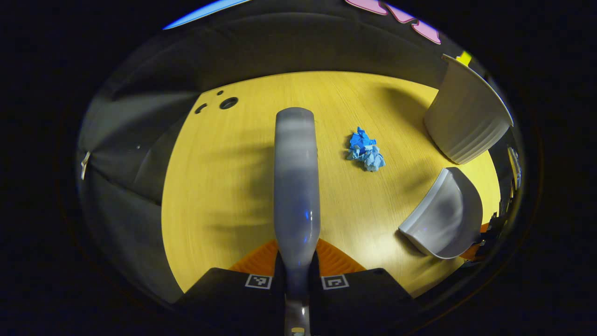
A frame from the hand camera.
Assess if the surface at x=329, y=65 is at a larger distance from the camera than the yellow wood-grain desktop at x=224, y=186. (yes/no) -> Yes
How far from the camera would you say the surface at x=375, y=182 is in cm? No need to be exact. Tell me briefly. -> About 22 cm.
Which object, the surface at x=217, y=218 or the surface at x=248, y=93, has more distance to the camera? Tell me briefly. -> The surface at x=248, y=93 lies farther out.
I want to know how far the surface at x=323, y=274 is from the yellow wood-grain desktop at x=224, y=186. I need it in cm. No need to be exact. Tell me briefly. -> Somewhere around 22 cm.
For this photo, is the surface at x=297, y=74 or the surface at x=289, y=131 closer to the camera? Tell me briefly. -> I'd say the surface at x=289, y=131.
What's the distance from my viewpoint to the surface at x=323, y=274 in cm? No need to be exact. Tell me briefly. -> It's 7 cm away.
